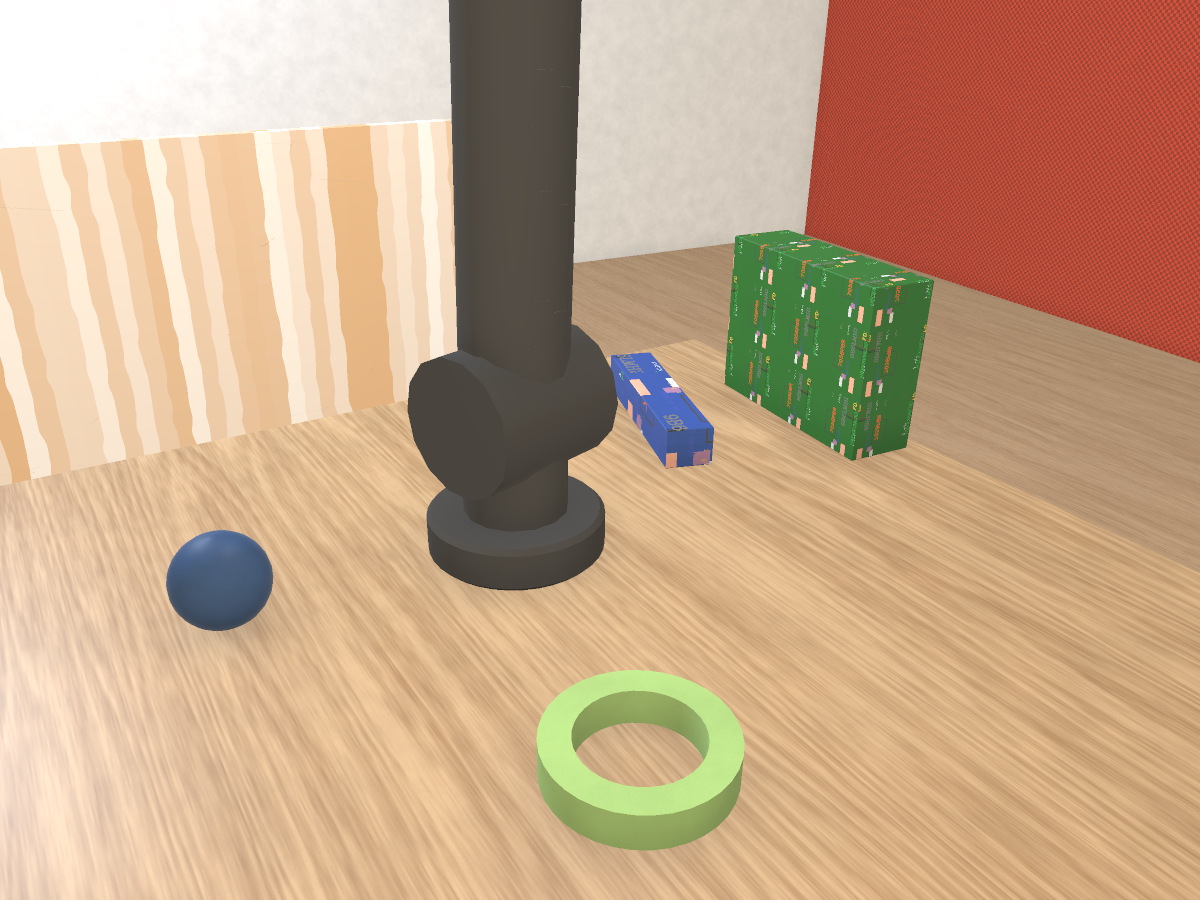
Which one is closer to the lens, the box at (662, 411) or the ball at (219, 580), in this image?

The ball.

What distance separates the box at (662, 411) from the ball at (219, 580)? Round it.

43 cm.

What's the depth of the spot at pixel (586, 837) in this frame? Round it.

50 cm.

